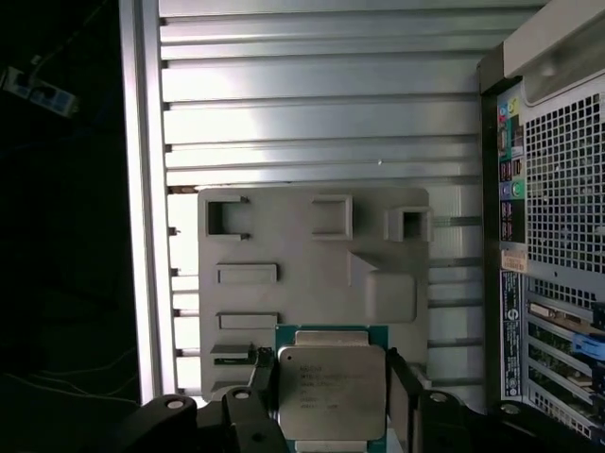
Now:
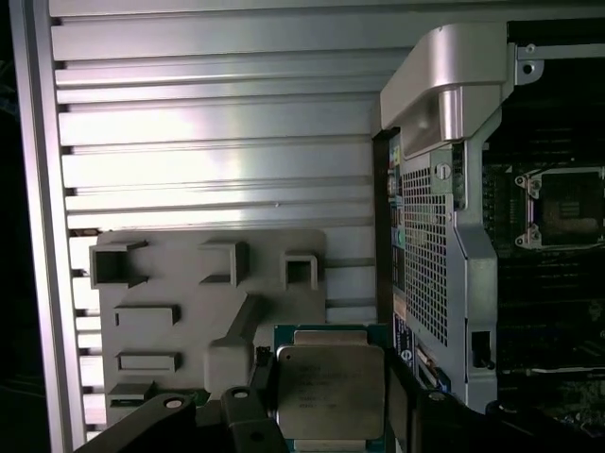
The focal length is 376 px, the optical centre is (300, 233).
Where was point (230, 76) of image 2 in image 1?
[335, 34]
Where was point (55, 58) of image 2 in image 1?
[160, 16]
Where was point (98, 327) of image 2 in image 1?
[195, 287]
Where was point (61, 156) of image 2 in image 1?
[163, 111]
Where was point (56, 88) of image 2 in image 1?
[160, 44]
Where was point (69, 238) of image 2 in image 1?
[167, 195]
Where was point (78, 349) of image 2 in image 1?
[172, 310]
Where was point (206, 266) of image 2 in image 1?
[310, 223]
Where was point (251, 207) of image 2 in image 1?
[353, 165]
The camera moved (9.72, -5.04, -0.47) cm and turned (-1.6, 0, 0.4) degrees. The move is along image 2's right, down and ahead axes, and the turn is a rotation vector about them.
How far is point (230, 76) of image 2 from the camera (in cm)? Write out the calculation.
Same point in image 1: (335, 34)
Lens distortion: small
Without the rotation = (335, 34) rotated by (1.6, 0, -0.4) degrees = (334, 20)
Parallax in x = 334 − 230 = 104 px
Pixels from centre = 334 − 300 = 34 px
Depth = (focal length × move right − pixels from centre × move ahead) / parallax = (376 × 9.72 − 34 × (-0.47)) / 104 = (3654.72 − (-15.98)) / 104 = 3670.7 / 104 = 35.3 cm
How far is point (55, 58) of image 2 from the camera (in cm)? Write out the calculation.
Same point in image 1: (160, 16)
Lens distortion: small
Without the rotation = (160, 16) rotated by (1.6, 0, -0.4) degrees = (156, 3)
Parallax in x = 156 − 55 = 101 px
Pixels from centre = 156 − 300 = -144 px
Depth = (focal length × move right − pixels from centre × move ahead) / parallax = (376 × 9.72 − (-144) × (-0.47)) / 101 = (3654.72 − 67.68) / 101 = 3587.04 / 101 = 35.5 cm
